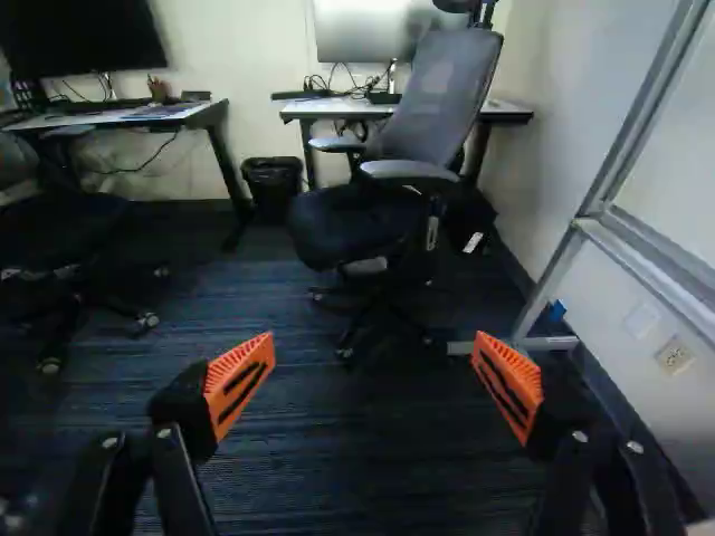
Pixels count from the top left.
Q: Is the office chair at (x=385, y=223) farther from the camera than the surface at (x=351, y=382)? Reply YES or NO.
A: NO.
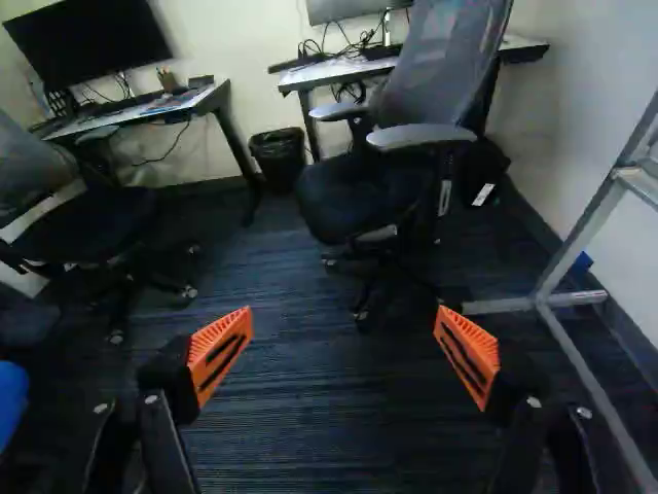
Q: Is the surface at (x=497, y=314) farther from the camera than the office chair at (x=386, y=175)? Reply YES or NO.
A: YES.
